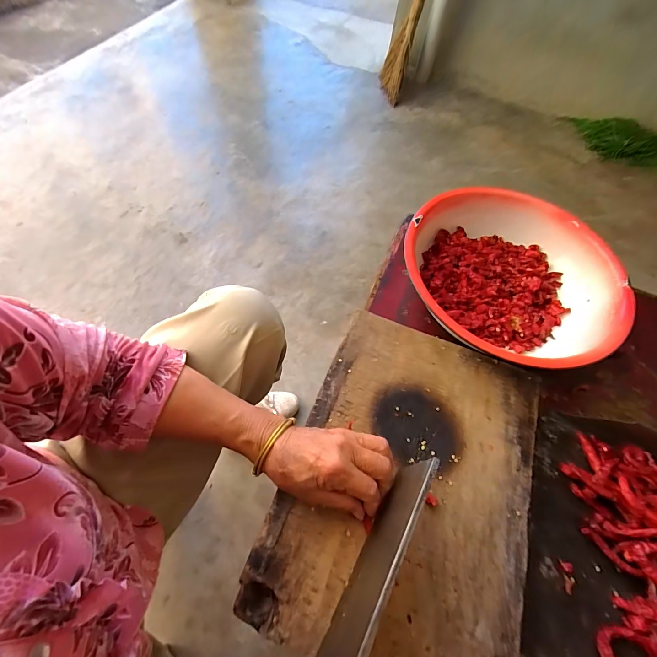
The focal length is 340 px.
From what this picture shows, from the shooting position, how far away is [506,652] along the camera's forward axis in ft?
0.950

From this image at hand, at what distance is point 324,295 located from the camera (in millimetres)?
984

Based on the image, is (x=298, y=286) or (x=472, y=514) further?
(x=298, y=286)

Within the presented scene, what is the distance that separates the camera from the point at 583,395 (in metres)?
0.448

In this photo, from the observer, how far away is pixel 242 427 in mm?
319

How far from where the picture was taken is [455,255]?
49.0 centimetres

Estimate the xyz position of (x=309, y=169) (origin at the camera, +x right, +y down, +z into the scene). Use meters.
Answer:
(-0.068, -0.573, 1.208)

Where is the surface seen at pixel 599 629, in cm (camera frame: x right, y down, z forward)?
(26.1, 28.9, 32.3)

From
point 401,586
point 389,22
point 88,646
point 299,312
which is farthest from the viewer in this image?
point 389,22

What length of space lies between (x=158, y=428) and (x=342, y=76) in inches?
68.06

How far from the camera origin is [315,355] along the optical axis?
0.900m

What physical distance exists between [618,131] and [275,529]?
184.1 centimetres

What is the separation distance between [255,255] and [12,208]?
779 millimetres

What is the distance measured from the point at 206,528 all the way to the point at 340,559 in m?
0.493

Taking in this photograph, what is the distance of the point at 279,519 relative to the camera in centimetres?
32.5

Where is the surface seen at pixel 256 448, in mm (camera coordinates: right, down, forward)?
(-67, 113, 315)

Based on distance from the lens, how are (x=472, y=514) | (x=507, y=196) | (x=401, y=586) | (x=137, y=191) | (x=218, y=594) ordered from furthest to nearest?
(x=137, y=191) > (x=218, y=594) > (x=507, y=196) > (x=472, y=514) > (x=401, y=586)

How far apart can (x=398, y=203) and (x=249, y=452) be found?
3.486 feet

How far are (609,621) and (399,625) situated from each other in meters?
0.214

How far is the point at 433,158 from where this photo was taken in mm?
1261

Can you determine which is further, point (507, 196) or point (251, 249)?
point (251, 249)

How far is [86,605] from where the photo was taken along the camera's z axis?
211 mm
